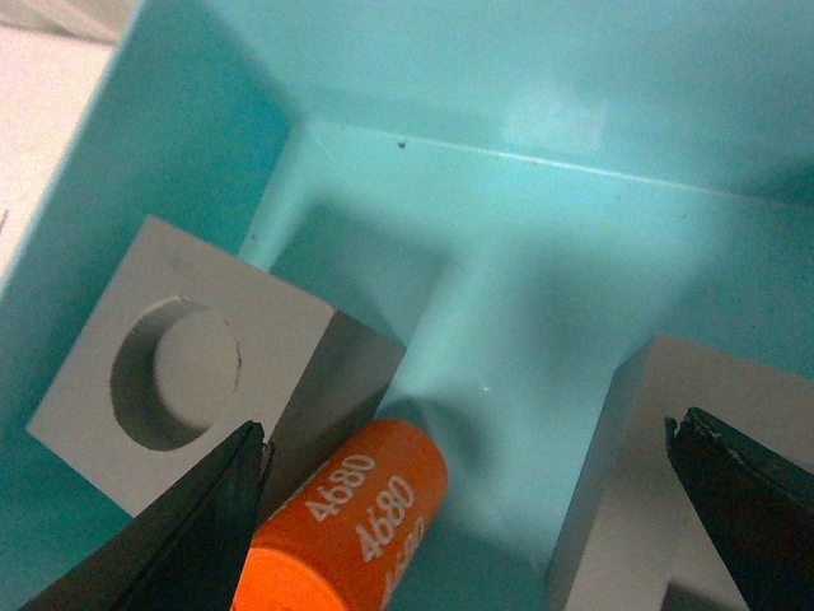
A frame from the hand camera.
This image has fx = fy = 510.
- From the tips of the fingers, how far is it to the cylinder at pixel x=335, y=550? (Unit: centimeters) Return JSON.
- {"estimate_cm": 7.2}
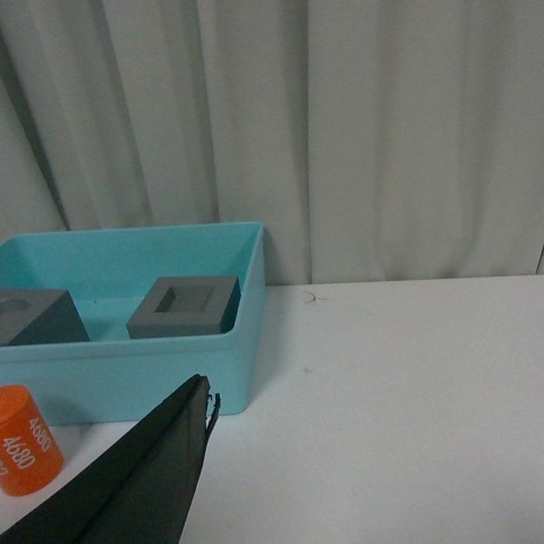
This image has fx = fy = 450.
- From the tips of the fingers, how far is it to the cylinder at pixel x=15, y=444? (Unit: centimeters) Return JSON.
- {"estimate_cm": 36.5}
